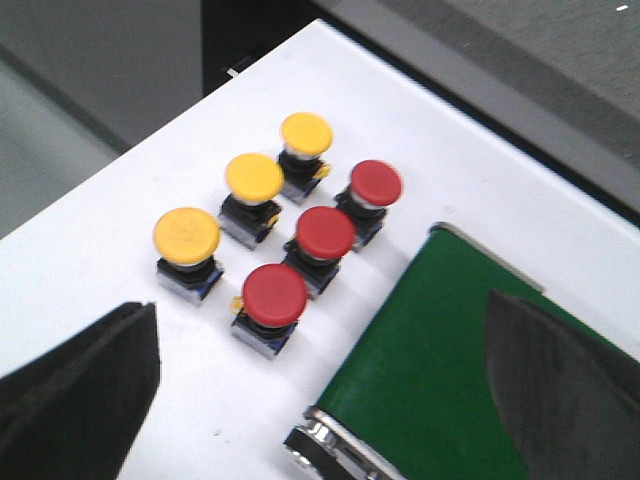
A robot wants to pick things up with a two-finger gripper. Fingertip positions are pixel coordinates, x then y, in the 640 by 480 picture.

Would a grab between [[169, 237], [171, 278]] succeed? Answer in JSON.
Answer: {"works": false, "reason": "too_narrow"}

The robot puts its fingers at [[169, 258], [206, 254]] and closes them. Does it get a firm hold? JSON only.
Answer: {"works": false, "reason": "too_narrow"}

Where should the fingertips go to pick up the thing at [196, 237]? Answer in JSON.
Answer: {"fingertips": [[137, 260], [236, 252]]}

